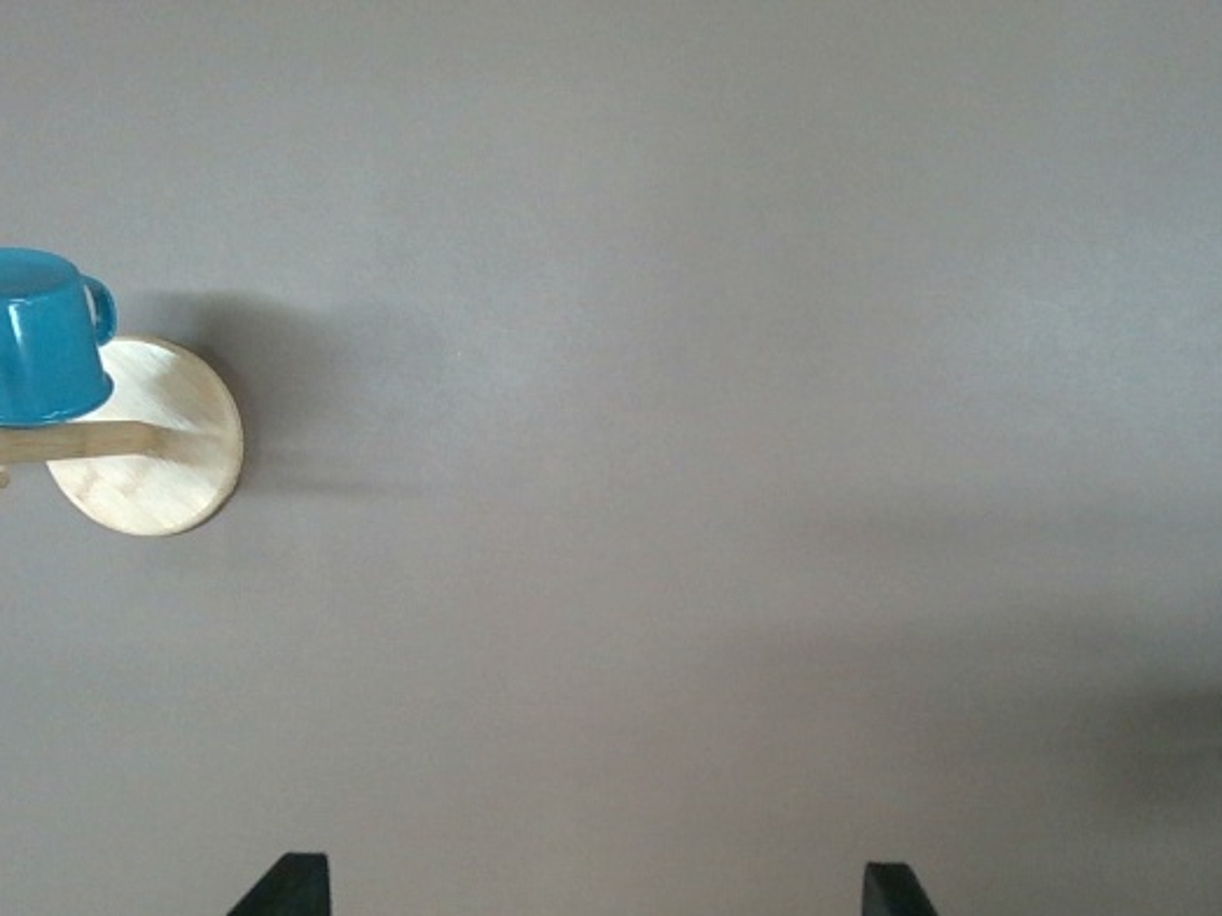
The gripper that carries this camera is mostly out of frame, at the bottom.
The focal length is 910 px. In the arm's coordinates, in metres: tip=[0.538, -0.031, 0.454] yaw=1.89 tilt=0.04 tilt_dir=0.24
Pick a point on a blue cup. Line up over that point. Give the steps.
Blue cup: pixel (22, 321)
Where the gripper would land: (642, 578)
Gap right in the picture ≈ -0.295 m
Gap up in the picture ≈ 0.155 m
Picture right, in the arm's axes = (cos(yaw), sin(yaw)) = (cos(1.89), sin(1.89)) = (-0.314, 0.949)
Picture up, in the arm's axes = (-sin(yaw), cos(yaw)) = (-0.949, -0.314)
Move = gap right × picture right + gap up × picture up = -0.295 × (-0.314, 0.949) + 0.155 × (-0.949, -0.314) = (-0.054, -0.329) m
Target = tip + move = (0.538, -0.031) + (-0.054, -0.329) = (0.484, -0.360) m
Length of the move = √((-0.054)² + (-0.329)²) = 0.333 m
Lined up before the move (within 0.02 m)? 0.333 ≥ 0.02, so no
